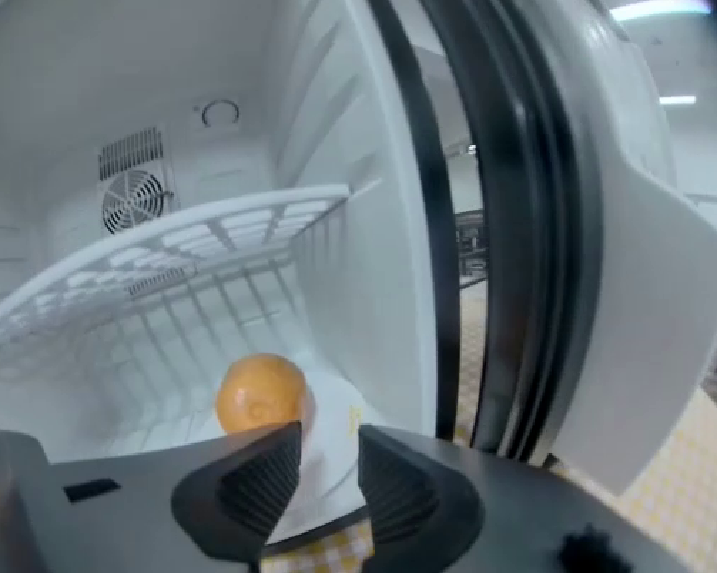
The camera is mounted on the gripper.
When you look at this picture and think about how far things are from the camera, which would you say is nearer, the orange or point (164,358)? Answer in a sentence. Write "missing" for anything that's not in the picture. It's the orange.
